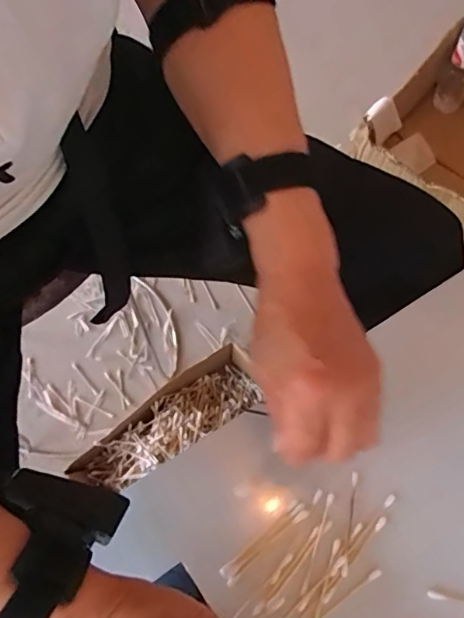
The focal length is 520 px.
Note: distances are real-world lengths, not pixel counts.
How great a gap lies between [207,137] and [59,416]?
0.64 meters

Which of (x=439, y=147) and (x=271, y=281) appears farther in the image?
(x=439, y=147)

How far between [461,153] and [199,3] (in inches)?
39.26

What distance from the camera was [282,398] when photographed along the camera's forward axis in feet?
0.97

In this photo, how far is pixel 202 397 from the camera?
83.5 cm

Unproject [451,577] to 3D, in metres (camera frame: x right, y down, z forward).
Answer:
(0.151, 0.184, 0.341)

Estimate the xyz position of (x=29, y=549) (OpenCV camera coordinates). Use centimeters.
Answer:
(-10.7, 12.7, 27.4)

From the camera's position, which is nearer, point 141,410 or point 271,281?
point 271,281

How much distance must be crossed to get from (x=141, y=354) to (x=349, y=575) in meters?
0.60

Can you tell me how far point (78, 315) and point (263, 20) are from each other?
68.3 centimetres

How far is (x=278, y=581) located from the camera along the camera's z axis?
1.125 ft

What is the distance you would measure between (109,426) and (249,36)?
0.67m

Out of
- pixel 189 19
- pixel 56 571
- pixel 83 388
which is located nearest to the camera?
pixel 56 571

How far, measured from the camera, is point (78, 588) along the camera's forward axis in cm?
27.0

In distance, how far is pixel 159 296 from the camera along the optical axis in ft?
3.08

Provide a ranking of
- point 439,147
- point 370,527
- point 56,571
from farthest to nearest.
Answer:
point 439,147
point 370,527
point 56,571

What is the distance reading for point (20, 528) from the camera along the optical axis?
0.28 metres

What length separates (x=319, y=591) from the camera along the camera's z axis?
0.34m

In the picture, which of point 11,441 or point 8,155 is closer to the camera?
point 8,155

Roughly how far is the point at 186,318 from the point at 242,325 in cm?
9.9

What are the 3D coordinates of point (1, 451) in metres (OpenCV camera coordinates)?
(-0.182, 0.114, 0.416)

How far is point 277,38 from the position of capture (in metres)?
0.33

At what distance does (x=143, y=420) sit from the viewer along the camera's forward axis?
0.80 metres
